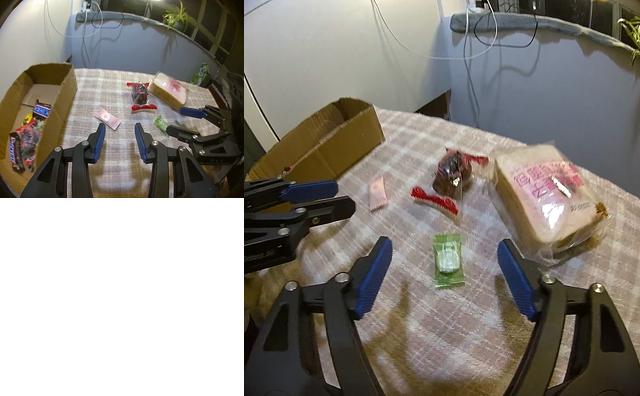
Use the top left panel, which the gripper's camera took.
- range offset the flat pink sachet at <107, 118> behind the open brown cardboard box at <67, 85> (inches): 1.1
- the checked-cloth bench at <94, 85> depth estimate (inches): 8.7
- depth at the surface at <89, 115> (inches): 6.7
- depth of the surface at <79, 162> (inches): 2.1
- closer to camera (the surface at <197, 105> vs the surface at <55, 144>): surface at <55, 144>
